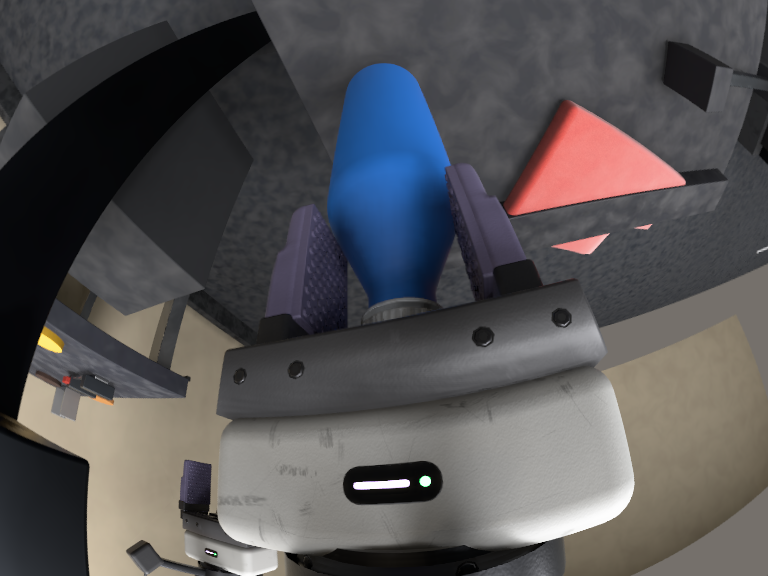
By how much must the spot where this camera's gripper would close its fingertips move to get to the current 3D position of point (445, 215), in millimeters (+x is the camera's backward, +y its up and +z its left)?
(4, 0, -23)

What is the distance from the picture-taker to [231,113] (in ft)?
2.540

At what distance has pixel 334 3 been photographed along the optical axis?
0.213m

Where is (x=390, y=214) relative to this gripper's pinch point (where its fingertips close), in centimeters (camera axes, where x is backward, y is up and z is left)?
(1.3, -0.2, 0.0)

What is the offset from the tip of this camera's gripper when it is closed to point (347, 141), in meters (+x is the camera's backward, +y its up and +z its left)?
(-0.017, 0.044, 0.021)

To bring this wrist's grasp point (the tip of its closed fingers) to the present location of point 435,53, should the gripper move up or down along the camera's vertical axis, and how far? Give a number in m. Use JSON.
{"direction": "up", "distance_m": 0.222}

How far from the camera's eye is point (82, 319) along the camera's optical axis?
31.0cm

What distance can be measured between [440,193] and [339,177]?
0.045m

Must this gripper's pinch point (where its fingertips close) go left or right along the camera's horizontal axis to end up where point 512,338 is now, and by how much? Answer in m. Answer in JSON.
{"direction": "right", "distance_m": 0.024}

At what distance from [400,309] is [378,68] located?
0.205 m

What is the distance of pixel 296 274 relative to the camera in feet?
0.322

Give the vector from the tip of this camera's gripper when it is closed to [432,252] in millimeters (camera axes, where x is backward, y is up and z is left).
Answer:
(12, -16, -16)

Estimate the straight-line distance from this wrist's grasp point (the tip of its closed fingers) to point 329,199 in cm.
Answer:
3.1

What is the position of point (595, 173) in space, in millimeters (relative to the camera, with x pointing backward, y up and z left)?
(-357, 165, -305)

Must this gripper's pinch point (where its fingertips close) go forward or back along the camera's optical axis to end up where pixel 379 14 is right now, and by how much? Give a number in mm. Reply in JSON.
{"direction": "forward", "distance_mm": 99}

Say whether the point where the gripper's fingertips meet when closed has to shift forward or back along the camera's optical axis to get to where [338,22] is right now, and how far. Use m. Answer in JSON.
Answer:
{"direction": "forward", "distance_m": 0.104}

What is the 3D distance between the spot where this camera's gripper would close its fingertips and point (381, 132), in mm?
44

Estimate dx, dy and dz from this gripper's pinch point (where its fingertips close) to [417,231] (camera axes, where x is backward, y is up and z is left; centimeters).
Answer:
(1.4, -0.8, -1.0)

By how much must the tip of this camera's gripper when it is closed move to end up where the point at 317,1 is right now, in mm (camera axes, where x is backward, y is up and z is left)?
(-81, 252, 68)

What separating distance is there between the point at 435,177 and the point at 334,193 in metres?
0.044
